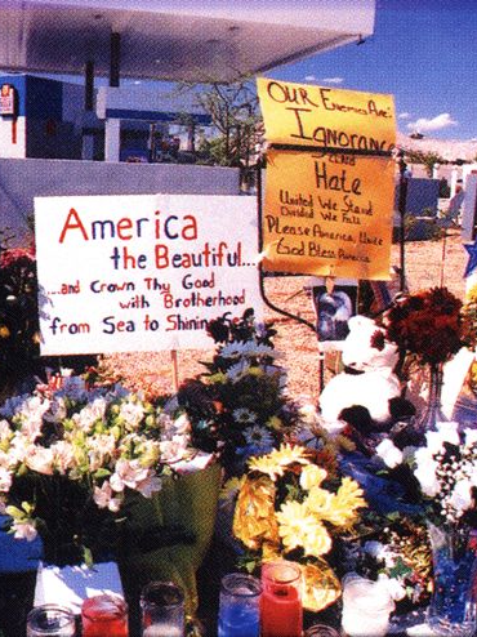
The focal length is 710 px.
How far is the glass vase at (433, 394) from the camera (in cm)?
350.8
